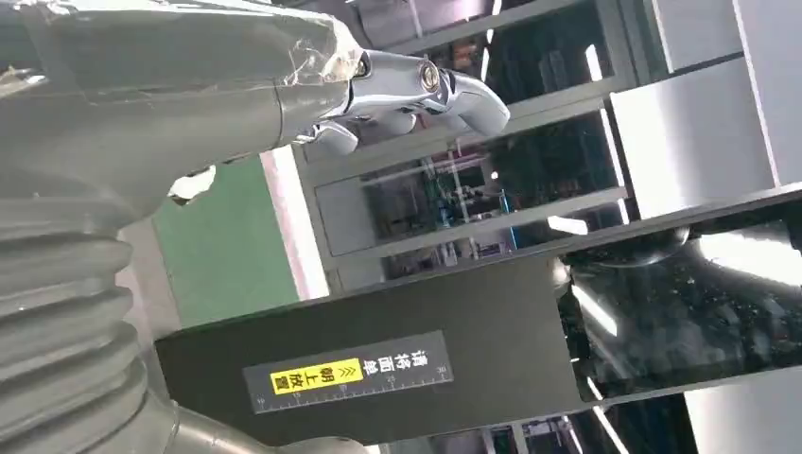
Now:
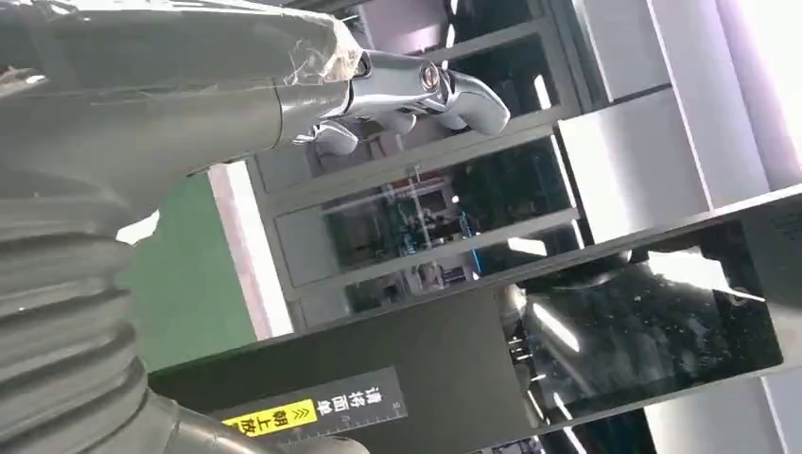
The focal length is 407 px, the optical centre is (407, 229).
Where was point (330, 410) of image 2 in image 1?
[376, 369]
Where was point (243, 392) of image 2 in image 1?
[292, 347]
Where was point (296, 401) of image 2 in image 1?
[343, 359]
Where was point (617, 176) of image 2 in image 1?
[671, 154]
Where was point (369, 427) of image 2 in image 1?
[414, 389]
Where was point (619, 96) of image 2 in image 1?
[681, 67]
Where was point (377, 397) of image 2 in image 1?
[423, 360]
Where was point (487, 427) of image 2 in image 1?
[534, 397]
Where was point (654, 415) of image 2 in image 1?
[695, 404]
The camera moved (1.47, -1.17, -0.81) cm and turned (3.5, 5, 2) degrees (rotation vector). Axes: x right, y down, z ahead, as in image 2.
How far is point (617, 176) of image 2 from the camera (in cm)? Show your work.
Same point in image 1: (671, 154)
Lens distortion: small
With the camera's turn undone = (671, 154) rotated by (-3.5, -5, -2) degrees = (619, 175)
Parallax in x = 619 − 617 = 2 px, too small to triangulate
Depth ≈ 218.5 cm
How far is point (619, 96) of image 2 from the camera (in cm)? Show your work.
Same point in image 1: (681, 67)
Lens distortion: small
With the camera's turn undone = (681, 67) rotated by (-3.5, -5, -2) degrees = (622, 94)
Parallax in x = 622 − 619 = 3 px, too small to triangulate
Depth ≈ 215.9 cm
